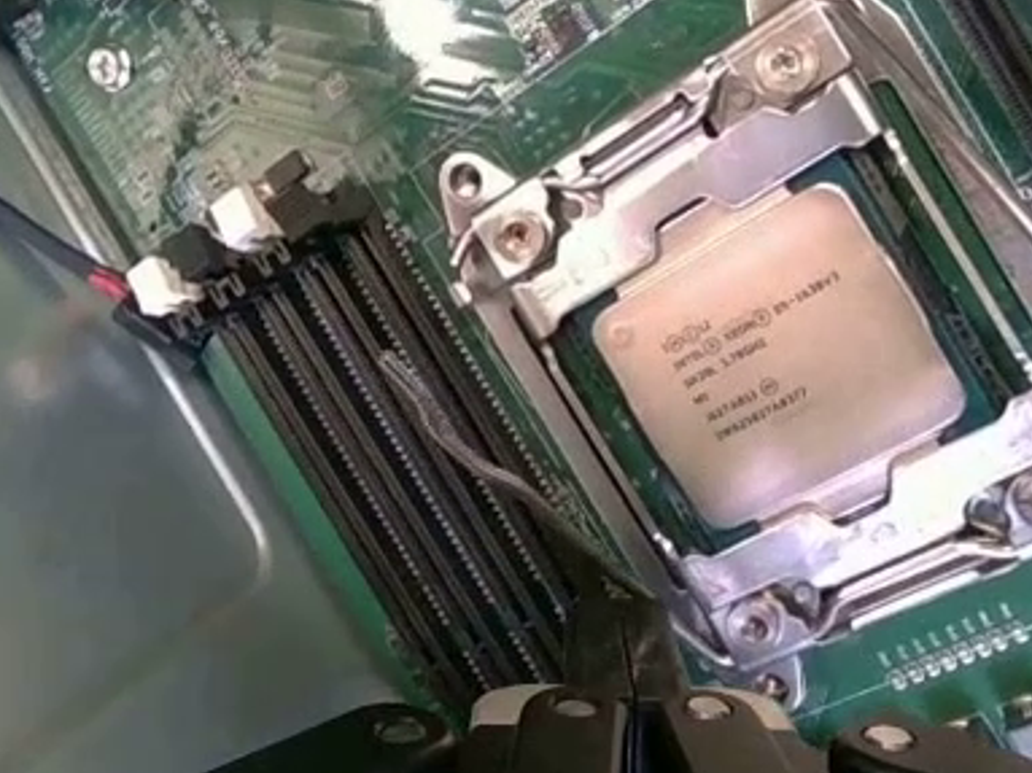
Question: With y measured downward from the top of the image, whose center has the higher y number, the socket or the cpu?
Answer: The cpu.

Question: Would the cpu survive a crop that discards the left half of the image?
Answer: Yes.

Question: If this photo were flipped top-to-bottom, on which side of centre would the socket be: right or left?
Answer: Right.

